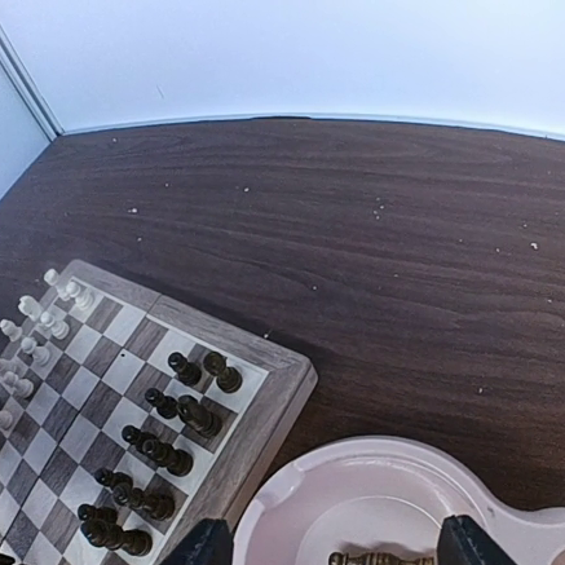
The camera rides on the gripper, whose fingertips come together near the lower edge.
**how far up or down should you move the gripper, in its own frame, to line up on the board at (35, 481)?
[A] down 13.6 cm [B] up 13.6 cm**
[A]

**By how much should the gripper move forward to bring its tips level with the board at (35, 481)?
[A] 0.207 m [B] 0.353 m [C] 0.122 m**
[C]

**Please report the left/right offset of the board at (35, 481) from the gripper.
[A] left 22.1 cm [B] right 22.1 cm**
[A]

